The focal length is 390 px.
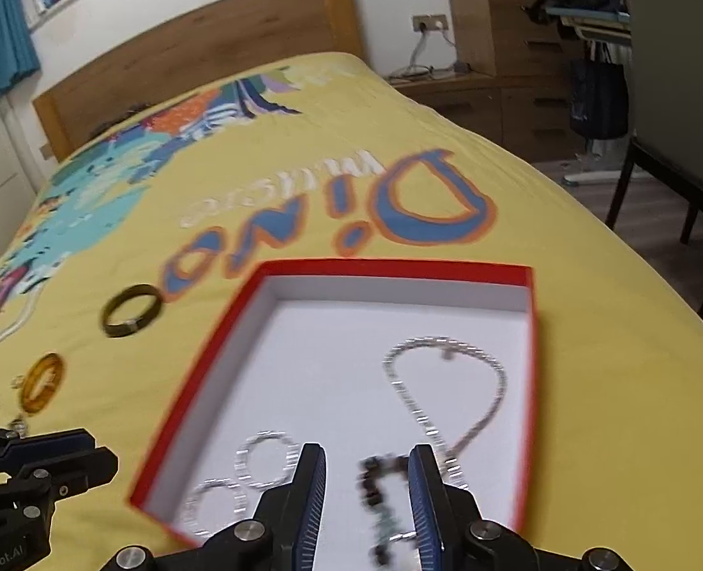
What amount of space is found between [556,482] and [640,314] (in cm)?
15.5

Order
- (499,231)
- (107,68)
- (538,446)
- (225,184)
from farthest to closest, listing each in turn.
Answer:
(107,68)
(225,184)
(499,231)
(538,446)

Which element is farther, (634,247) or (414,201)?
(634,247)

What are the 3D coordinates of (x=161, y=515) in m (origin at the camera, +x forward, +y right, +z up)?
(0.189, -0.118, -0.133)

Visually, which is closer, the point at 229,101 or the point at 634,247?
the point at 634,247

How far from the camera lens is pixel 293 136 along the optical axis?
747 millimetres

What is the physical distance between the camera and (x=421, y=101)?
1454 mm

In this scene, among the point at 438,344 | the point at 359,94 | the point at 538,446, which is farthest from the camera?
the point at 359,94

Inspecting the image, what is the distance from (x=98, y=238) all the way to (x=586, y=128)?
162.4cm

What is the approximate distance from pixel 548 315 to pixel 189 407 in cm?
25.0

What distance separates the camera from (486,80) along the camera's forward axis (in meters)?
1.399

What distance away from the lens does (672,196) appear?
125.5cm

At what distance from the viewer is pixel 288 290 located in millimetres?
312

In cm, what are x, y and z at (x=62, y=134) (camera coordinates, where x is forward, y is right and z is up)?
(147.6, -142.6, 83.4)

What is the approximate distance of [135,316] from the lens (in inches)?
14.14

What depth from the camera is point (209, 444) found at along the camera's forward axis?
231mm

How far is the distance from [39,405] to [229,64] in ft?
5.424

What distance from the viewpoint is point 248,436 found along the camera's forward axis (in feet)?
0.757

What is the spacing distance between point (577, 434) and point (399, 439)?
0.102m

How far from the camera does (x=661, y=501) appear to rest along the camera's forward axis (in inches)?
5.26

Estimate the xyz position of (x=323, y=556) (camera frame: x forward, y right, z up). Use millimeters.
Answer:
(162, -15, -133)

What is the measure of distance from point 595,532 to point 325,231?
0.329 meters

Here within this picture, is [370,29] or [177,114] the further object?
[370,29]
